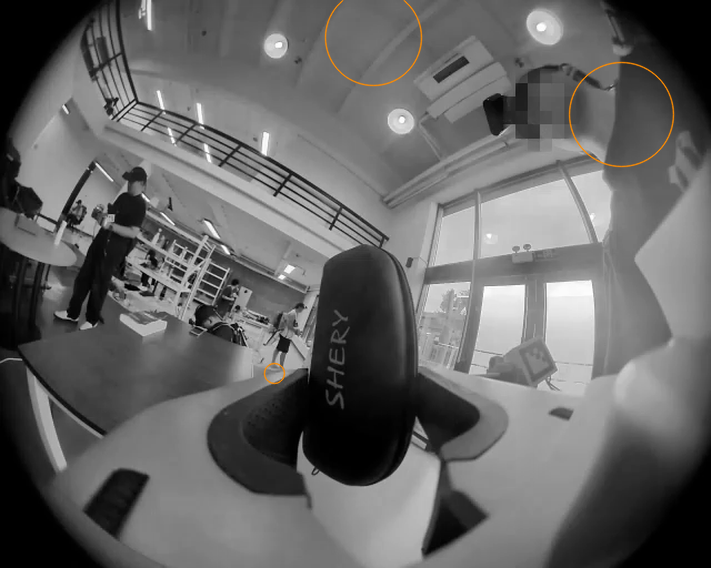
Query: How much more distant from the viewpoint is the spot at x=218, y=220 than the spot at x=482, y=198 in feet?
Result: 2.5 feet
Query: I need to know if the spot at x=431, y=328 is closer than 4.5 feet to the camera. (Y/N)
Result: N
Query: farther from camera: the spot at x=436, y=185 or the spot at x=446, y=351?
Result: the spot at x=436, y=185
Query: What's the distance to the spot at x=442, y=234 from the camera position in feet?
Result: 10.0 feet
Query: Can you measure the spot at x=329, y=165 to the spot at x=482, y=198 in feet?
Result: 11.1 feet
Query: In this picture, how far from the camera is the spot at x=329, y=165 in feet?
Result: 11.4 feet
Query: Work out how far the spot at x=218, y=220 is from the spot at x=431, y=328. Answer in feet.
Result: 17.2 feet
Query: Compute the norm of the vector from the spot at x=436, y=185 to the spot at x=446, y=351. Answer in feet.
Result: 11.0 feet
